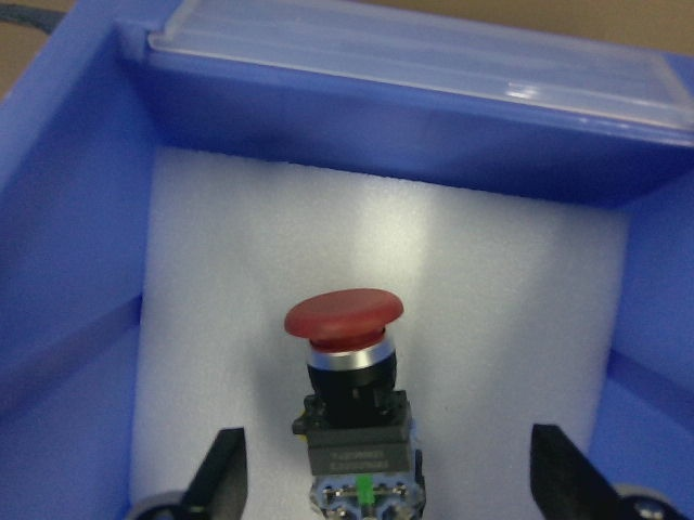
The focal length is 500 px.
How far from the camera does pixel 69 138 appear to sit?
11.7cm

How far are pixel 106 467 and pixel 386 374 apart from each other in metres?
0.098

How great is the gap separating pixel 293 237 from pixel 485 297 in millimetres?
74

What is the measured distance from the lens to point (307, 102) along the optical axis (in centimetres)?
14.5

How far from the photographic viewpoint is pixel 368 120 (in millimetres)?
151

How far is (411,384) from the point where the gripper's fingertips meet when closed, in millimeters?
35

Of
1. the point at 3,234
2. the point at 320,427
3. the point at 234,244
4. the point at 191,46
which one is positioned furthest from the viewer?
the point at 234,244

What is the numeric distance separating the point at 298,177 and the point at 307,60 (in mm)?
48

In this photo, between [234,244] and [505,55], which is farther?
[234,244]

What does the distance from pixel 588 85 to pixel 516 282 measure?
7.2 cm

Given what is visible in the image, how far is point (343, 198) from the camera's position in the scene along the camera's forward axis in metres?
0.181

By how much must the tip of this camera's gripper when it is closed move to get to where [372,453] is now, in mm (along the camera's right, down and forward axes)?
(-5, 2, -4)

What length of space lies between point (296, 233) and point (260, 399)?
6.4 centimetres

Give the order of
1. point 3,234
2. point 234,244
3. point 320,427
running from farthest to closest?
1. point 234,244
2. point 320,427
3. point 3,234

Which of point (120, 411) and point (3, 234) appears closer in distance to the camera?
point (3, 234)

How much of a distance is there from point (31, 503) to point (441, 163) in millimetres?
150

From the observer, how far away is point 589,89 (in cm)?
14.6

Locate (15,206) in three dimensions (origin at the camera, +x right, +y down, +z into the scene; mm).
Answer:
(-67, -11, 101)

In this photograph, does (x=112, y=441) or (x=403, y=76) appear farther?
(x=112, y=441)

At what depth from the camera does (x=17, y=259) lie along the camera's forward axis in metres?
0.105

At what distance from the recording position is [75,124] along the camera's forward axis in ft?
0.388

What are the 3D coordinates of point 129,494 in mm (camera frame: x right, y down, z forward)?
(-82, 88, 189)

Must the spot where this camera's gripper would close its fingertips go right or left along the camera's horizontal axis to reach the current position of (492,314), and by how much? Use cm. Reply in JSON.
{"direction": "right", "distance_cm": 4.2}

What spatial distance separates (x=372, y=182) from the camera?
0.180m

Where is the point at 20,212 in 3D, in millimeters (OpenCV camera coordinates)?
(-67, -10, 102)

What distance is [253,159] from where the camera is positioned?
177 mm

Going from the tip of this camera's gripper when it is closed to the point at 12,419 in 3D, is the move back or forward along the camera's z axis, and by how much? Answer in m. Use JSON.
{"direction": "back", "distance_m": 0.048}
